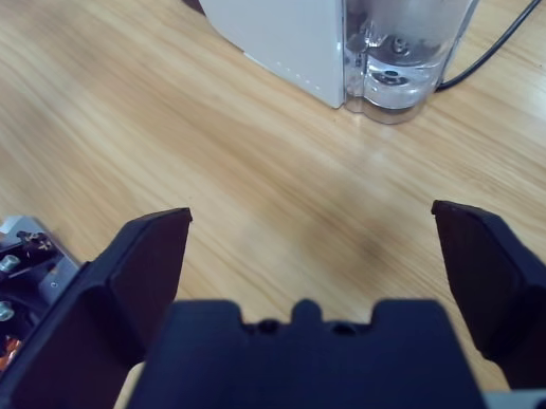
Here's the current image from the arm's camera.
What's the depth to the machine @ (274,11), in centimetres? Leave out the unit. 25.2
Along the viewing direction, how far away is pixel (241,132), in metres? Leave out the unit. 0.324
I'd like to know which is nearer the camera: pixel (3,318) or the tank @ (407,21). tank @ (407,21)
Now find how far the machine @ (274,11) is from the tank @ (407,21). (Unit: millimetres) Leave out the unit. 108
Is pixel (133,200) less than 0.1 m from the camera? No.
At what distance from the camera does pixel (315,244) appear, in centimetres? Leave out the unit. 27.3
